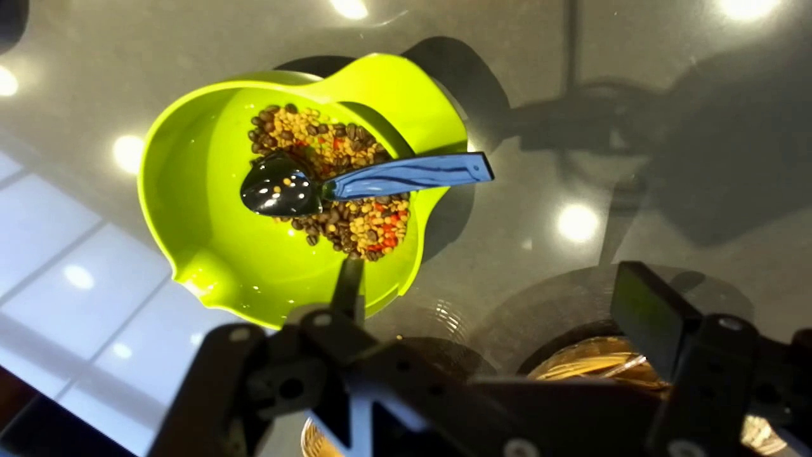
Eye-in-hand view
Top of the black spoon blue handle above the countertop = 11.1 cm
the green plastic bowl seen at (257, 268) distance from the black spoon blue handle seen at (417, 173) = 19.3 cm
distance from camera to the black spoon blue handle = 24.8 cm
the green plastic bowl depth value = 37.9 cm
